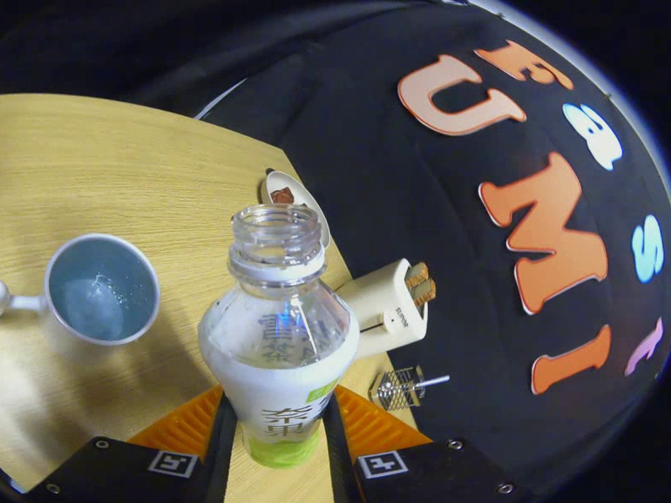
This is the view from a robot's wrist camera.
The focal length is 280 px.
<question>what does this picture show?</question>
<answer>a gripper with orange fingers is holding an open clear plastic bottle over a wooden table with a mug and a toaster on it.</answer>
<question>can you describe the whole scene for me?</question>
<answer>a gripper holds an open plastic bottle above a light wooden table, with a mug on the left and a cream toaster holding bread on the right. there's also a white dish with something reddish-brown in it and a small metal grater near the table's edge. behind it all is a black cloth with big orange and smaller pastel letters on it.</answer>
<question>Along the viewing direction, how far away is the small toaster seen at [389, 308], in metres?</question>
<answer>0.384 m</answer>
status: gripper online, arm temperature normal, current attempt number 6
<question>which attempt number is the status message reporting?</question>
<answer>attempt number 6</answer>
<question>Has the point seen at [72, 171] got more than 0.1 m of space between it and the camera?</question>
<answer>yes</answer>
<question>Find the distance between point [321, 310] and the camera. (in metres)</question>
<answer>0.092 m</answer>
